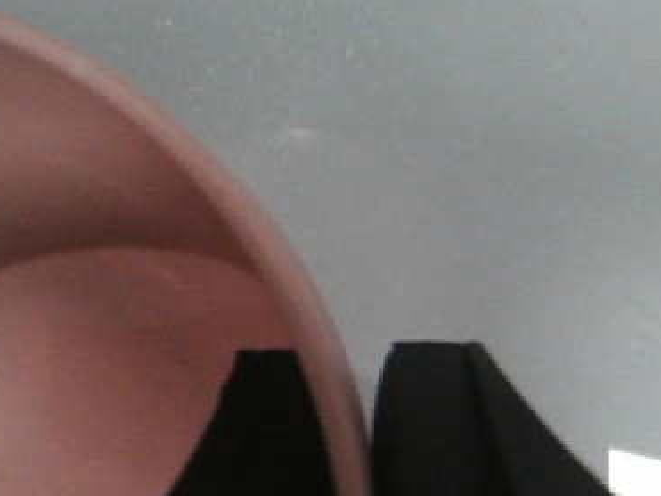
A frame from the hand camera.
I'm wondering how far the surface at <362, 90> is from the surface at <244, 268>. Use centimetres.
7.3
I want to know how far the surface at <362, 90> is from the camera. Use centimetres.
20.7
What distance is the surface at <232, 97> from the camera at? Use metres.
0.211
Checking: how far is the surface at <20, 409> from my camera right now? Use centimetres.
15.6
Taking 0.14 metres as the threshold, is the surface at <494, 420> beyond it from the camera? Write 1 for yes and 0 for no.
0
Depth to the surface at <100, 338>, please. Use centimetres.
15.4
